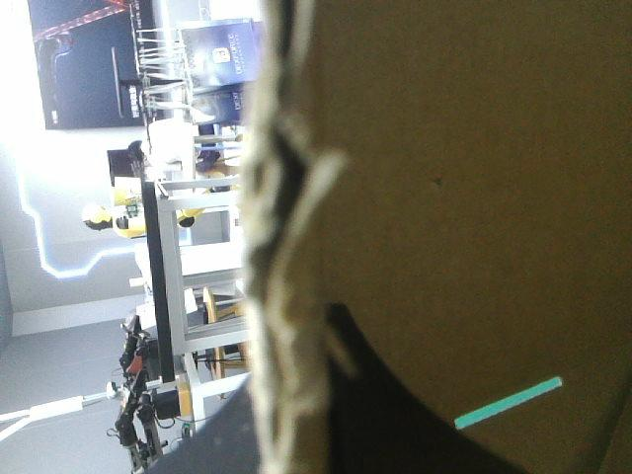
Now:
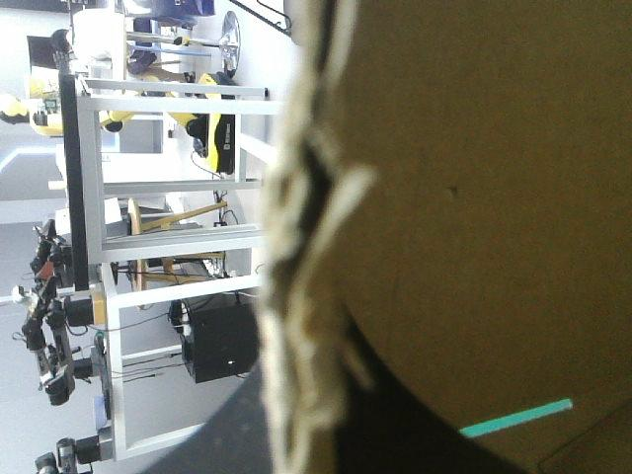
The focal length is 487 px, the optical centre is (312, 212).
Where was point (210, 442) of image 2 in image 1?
on the gripper
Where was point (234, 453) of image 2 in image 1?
on the gripper
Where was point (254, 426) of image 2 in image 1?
on the gripper
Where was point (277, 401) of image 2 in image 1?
on the gripper
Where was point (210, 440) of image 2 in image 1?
on the gripper
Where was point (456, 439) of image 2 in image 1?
on the gripper
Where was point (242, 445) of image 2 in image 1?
on the gripper
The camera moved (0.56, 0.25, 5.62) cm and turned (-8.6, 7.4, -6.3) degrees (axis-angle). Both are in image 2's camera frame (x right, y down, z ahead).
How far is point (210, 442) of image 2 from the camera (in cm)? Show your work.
In image 1: it moves with the camera, so can't triangulate
Estimated depth ≈ 6.5 cm
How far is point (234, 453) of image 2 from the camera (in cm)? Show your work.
In image 1: it moves with the camera, so can't triangulate
Estimated depth ≈ 6.2 cm
